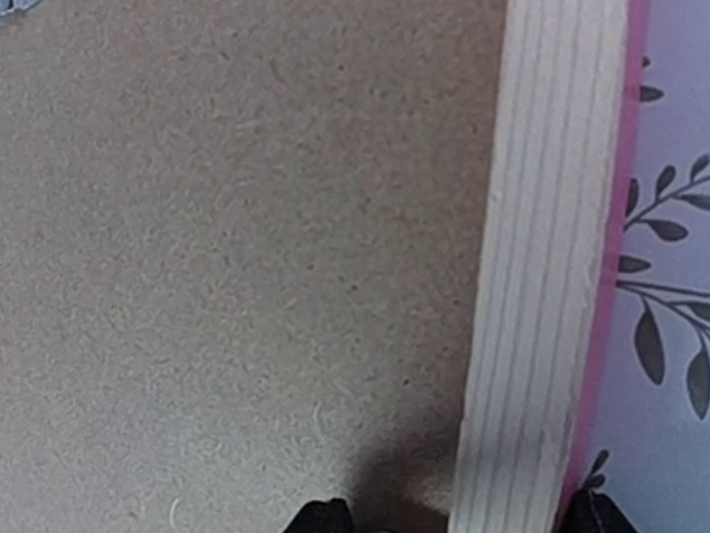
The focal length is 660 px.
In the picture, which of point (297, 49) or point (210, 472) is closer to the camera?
point (297, 49)

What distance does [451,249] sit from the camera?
0.092 meters

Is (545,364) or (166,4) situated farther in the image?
(166,4)

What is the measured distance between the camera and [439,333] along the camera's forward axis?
0.095 m

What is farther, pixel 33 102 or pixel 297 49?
pixel 33 102

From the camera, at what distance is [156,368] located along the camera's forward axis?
125 mm

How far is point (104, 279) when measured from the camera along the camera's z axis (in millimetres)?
129

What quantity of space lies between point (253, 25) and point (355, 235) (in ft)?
0.127

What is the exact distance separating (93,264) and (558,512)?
0.100 meters

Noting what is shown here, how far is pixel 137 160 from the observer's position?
12.0 centimetres

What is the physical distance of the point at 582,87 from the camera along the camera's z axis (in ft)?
0.233

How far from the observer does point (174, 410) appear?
0.124 m

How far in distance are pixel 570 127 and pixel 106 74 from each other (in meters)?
0.092

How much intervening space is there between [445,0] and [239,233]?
0.166ft

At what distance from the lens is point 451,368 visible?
94mm

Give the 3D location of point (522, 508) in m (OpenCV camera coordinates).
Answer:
(0.022, 0.034, 0.086)

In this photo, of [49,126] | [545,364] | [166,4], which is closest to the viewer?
[545,364]

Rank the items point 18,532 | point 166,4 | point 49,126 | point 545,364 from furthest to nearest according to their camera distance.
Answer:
point 18,532
point 49,126
point 166,4
point 545,364

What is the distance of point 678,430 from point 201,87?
0.095m

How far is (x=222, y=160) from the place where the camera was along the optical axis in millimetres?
109

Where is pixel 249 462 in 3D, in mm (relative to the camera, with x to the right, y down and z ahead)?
(-20, 36, 117)

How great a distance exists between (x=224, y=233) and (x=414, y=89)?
1.65 inches

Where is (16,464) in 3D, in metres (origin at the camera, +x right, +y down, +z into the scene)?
(-0.095, 0.056, 0.163)
